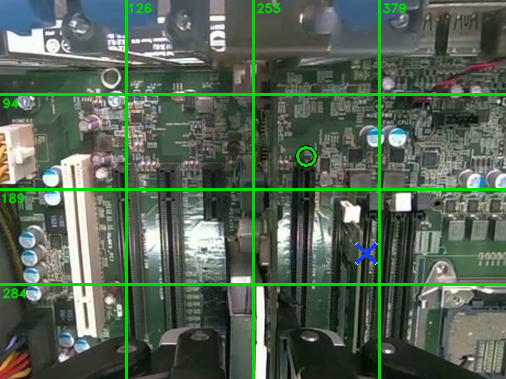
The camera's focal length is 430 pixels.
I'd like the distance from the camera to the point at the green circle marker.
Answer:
Somewhere near 0.199 metres.
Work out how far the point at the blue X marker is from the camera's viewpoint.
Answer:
I'd say 0.210 metres.
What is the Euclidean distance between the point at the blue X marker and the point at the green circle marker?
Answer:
That's roughly 0.055 metres.
